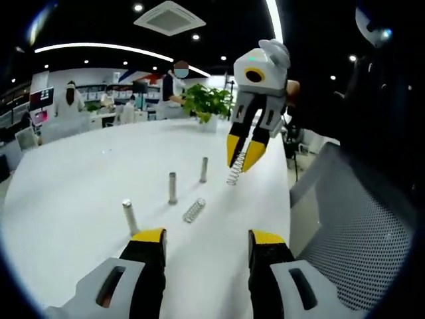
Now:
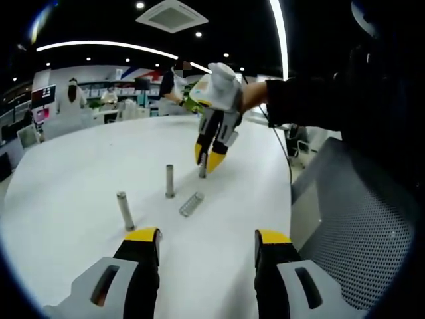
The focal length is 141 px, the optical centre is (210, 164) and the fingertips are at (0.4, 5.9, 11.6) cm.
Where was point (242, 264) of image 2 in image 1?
[239, 266]
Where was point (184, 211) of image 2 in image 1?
[187, 218]
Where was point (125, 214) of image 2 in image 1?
[131, 223]
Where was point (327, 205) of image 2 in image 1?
[326, 207]
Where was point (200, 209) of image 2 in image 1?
[203, 216]
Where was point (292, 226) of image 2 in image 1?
[292, 229]
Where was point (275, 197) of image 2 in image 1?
[274, 199]
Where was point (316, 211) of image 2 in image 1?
[315, 213]
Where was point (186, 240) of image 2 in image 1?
[189, 245]
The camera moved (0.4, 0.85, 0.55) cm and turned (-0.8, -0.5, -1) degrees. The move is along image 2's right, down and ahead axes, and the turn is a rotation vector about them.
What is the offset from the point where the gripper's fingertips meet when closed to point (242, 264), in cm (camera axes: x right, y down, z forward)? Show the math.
Same point in image 1: (239, 266)
Lens distortion: too large to triangulate
Estimated depth ≈ 13.1 cm
Right of the camera ≈ 3.8 cm
Down from the camera ≈ 11.7 cm
Offset = (right, down, depth) - fingertips = (3.8, 11.7, 13.1) - (0.4, 5.9, 11.6) = (3.4, 5.8, 1.5) cm
Between the fingers? no
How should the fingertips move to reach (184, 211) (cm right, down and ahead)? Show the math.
Same point in image 1: (187, 218)
Lens distortion: small
Corrected for the turn = (187, 218) rotated by (0.8, 0.5, 1) degrees = (187, 215)
Parallax in y = 215 - 211 = 4 px, too small to triangulate
Estimated depth ≈ 20.3 cm
Right of the camera ≈ -3.8 cm
Down from the camera ≈ 7.1 cm
Offset = (right, down, depth) - fingertips = (-3.8, 7.1, 20.3) - (0.4, 5.9, 11.6) = (-4.2, 1.2, 8.7) cm
Between the fingers? no
